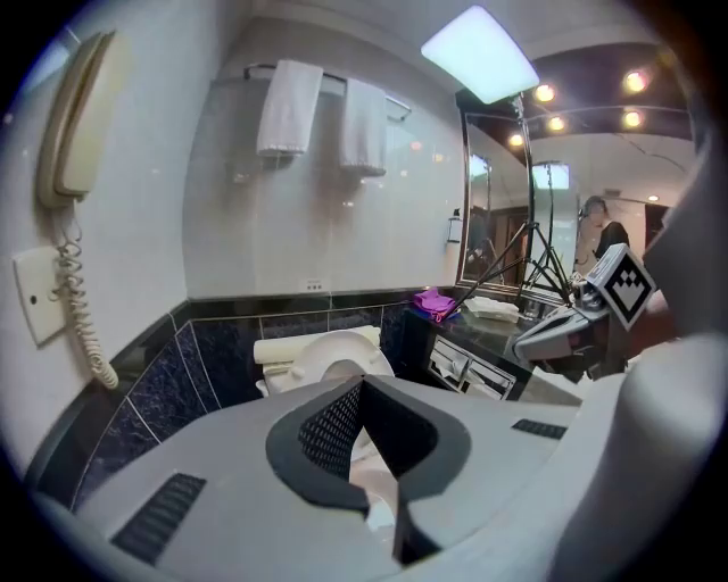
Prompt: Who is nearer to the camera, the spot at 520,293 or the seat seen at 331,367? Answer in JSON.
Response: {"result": "seat seen at 331,367"}

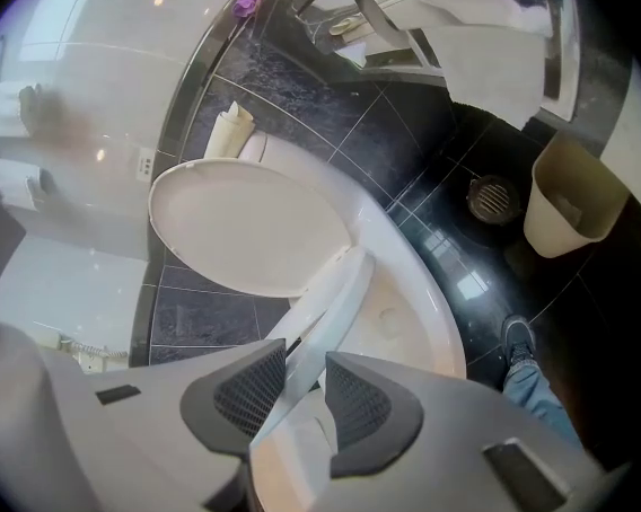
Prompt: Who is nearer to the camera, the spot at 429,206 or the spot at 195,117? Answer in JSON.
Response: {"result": "spot at 195,117"}

